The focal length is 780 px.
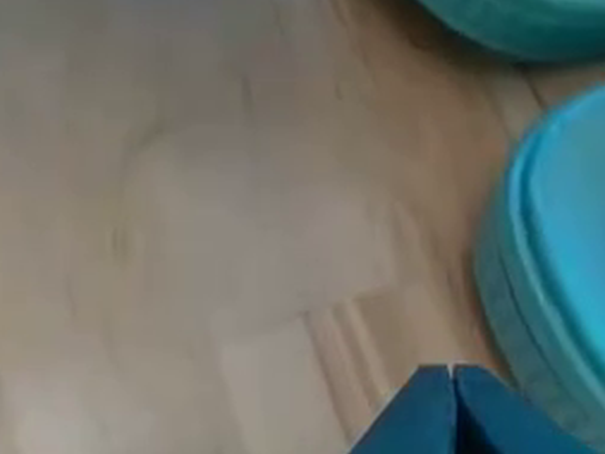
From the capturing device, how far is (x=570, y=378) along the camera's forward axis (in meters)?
0.134

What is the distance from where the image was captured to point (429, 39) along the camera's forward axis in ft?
0.603

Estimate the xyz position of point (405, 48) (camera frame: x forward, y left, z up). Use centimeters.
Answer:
(18.1, -2.4, 4.1)

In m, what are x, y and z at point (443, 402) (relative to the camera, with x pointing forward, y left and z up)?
(0.088, -0.017, -0.021)

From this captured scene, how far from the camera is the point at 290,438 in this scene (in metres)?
0.137

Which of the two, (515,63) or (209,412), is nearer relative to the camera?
(209,412)

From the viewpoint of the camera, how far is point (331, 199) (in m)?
0.160

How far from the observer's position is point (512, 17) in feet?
0.526

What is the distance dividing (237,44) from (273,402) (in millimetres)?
80

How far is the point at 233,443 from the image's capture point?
13.6 cm

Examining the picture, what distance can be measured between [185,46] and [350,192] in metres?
0.048

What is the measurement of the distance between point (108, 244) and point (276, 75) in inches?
2.08

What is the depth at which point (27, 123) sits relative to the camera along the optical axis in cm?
15.7

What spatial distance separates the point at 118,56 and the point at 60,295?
54mm

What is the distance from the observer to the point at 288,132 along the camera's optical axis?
0.166 metres

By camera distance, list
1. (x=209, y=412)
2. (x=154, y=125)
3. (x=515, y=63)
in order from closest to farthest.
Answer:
(x=209, y=412) → (x=154, y=125) → (x=515, y=63)

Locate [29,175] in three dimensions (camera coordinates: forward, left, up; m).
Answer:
(0.152, 0.051, 0.009)

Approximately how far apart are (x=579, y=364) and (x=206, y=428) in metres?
0.067

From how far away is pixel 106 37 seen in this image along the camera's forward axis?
0.554ft

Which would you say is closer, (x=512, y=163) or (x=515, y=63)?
(x=512, y=163)

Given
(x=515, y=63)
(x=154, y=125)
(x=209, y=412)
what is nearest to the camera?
(x=209, y=412)

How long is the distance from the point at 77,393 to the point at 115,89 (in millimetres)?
63

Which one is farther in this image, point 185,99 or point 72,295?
point 185,99
